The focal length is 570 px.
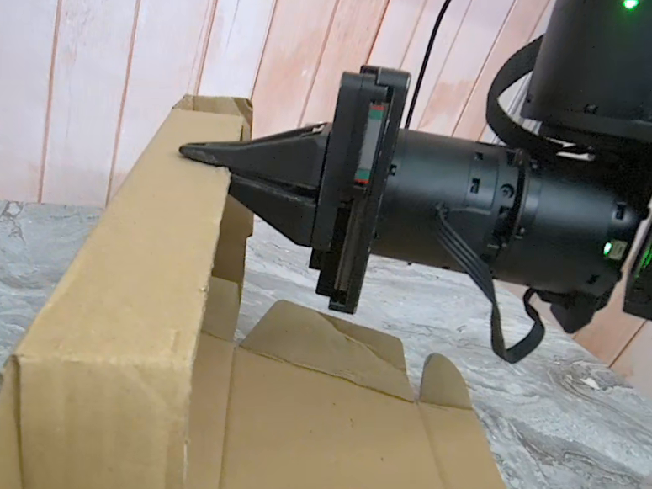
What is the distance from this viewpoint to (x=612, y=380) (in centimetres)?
68.5

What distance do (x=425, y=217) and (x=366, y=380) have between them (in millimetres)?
209

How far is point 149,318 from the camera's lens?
147 millimetres

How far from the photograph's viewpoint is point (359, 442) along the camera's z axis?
38.1 centimetres

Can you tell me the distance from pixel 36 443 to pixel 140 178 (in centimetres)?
14.2

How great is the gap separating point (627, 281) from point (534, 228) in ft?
0.130

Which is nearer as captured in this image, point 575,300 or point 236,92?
point 575,300

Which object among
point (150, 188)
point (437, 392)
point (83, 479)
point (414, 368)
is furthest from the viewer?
point (414, 368)

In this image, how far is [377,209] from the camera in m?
0.262

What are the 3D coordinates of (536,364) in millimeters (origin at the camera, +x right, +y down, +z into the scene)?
(219, 126, 647)

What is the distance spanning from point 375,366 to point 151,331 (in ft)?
1.112

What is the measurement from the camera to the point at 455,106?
32.40 inches

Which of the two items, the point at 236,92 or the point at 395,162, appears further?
the point at 236,92

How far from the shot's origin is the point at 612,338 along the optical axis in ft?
2.566

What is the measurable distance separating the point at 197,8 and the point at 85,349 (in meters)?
0.491

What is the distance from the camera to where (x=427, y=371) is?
0.477 meters

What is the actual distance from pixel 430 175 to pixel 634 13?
3.33 inches

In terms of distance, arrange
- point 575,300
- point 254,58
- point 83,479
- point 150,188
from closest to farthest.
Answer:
1. point 83,479
2. point 150,188
3. point 575,300
4. point 254,58

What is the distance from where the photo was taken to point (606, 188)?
0.270 metres

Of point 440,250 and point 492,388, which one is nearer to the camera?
point 440,250

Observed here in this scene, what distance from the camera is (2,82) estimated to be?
47.6cm

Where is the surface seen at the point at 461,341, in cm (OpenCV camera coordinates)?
(13.7, 10.0, 62.4)

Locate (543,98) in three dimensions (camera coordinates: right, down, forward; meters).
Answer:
(0.086, -0.053, 0.263)
